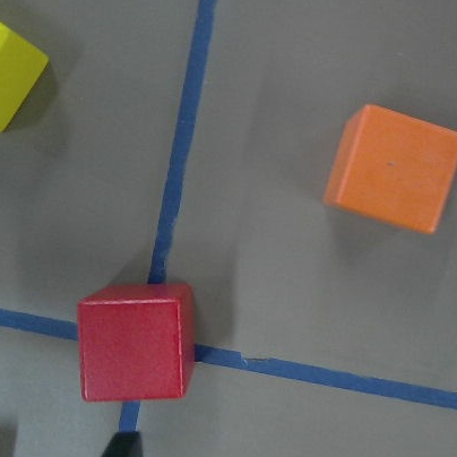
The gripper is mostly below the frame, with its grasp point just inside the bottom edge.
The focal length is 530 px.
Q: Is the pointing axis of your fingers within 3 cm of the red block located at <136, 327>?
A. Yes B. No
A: B
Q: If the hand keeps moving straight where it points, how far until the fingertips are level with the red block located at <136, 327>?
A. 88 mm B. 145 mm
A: A
